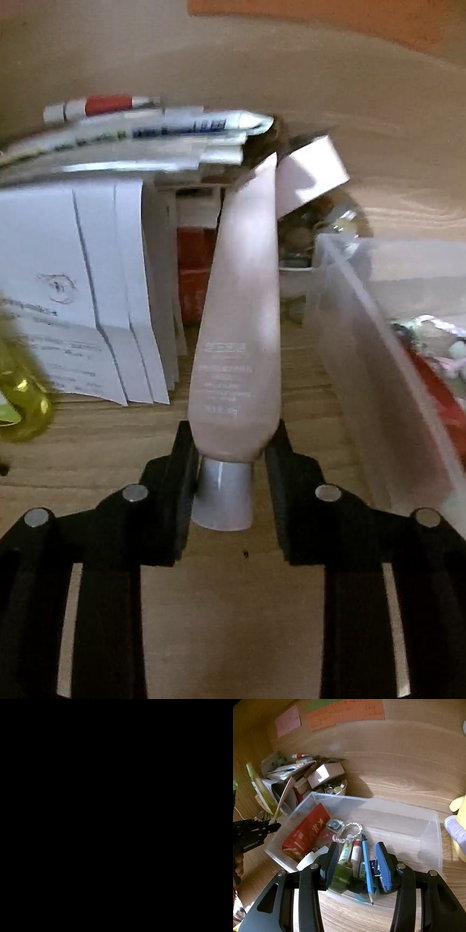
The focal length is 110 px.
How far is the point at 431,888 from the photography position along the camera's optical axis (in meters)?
0.045

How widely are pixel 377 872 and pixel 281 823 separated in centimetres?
31.5

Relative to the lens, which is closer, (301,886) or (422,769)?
(301,886)

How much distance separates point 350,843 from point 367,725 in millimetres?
250

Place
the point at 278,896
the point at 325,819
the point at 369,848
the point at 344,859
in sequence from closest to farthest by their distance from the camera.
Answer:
the point at 278,896 → the point at 344,859 → the point at 369,848 → the point at 325,819

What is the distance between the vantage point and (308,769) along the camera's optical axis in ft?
0.851

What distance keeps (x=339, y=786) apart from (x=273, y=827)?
191 millimetres

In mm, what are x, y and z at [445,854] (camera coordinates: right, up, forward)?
(194, -80, 150)

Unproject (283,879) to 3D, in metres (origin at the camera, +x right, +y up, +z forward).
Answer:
(-0.047, -0.044, 0.058)

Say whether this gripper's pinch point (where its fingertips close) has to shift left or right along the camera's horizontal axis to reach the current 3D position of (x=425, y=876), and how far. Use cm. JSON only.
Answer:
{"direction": "right", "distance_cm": 4.9}

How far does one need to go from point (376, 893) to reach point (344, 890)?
4.6 centimetres

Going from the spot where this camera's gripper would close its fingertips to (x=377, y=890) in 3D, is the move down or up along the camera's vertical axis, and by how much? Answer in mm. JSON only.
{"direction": "down", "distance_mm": 68}

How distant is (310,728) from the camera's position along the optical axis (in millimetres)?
231

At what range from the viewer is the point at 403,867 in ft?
0.230

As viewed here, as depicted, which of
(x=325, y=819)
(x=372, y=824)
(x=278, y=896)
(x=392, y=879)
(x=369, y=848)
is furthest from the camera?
(x=325, y=819)

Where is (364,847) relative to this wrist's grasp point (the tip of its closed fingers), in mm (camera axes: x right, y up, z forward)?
(16, -17, 58)

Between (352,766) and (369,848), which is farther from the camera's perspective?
(352,766)

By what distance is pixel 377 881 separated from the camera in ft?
0.441

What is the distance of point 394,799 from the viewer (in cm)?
28.3

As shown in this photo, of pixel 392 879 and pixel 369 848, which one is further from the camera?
pixel 369 848

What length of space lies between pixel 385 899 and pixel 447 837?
190mm

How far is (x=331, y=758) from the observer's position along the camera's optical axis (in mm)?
278

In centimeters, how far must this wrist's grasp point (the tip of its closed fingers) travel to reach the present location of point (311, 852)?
8.0

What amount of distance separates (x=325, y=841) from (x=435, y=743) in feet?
1.029

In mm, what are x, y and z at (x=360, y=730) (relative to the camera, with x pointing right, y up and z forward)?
(22, 191, 194)

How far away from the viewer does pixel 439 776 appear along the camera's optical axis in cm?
17.4

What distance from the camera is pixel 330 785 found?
27.8 cm
